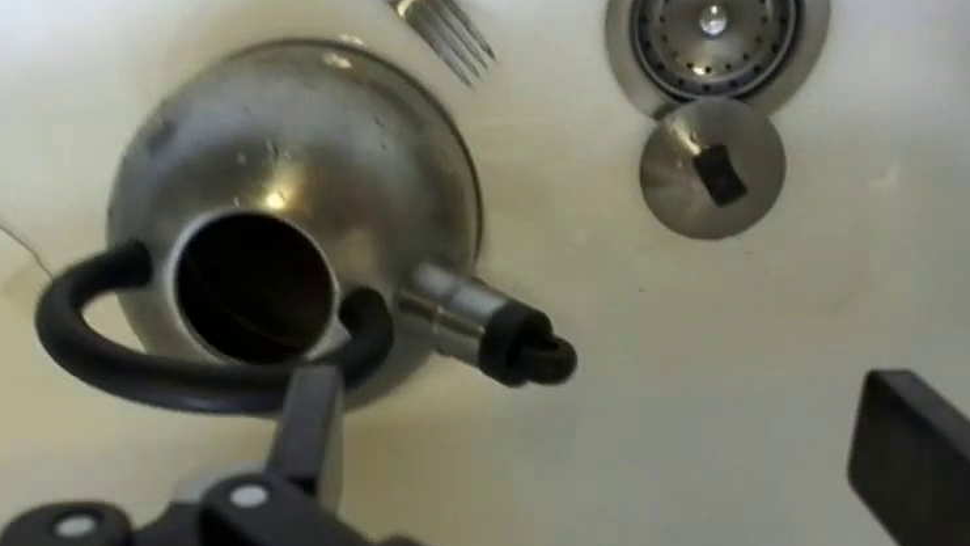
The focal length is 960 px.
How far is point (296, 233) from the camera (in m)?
0.438
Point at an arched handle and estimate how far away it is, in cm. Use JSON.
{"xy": [161, 382], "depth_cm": 33.5}
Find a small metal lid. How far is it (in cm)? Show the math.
Location: (714, 156)
Opposite edges: (640, 168), (784, 168)
Size in pixels = 784 - 640 = 144 px
Physical size: about 7.3 cm
Depth = focal length * physical size / size in pixels = 960 * 7.3 / 144 = 48.7 cm
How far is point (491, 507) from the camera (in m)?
0.506
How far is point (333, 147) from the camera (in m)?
0.432
